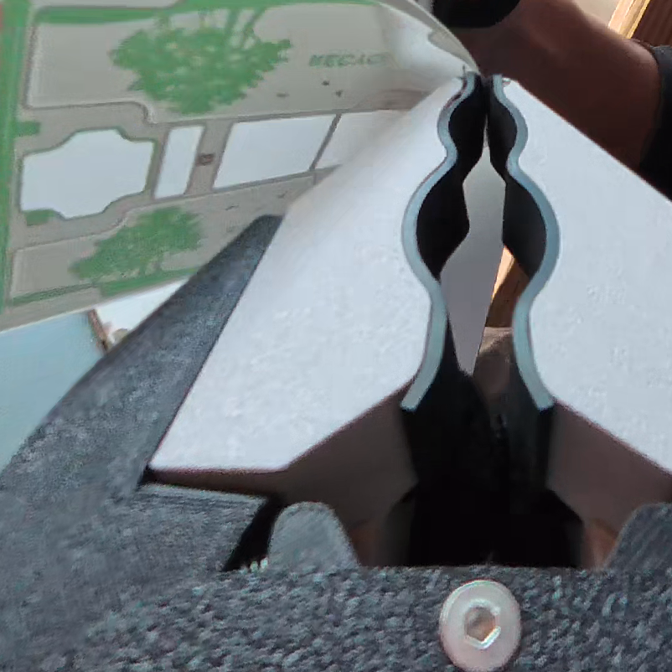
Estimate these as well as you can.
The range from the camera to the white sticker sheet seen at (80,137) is 9.7cm.
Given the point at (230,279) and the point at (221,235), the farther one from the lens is the point at (221,235).
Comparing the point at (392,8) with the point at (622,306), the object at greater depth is the point at (392,8).
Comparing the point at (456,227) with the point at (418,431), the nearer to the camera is the point at (418,431).
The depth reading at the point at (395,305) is 8.4cm.
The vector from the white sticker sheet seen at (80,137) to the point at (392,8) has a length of 5.1cm.
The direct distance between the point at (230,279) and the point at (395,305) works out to 2.2cm.
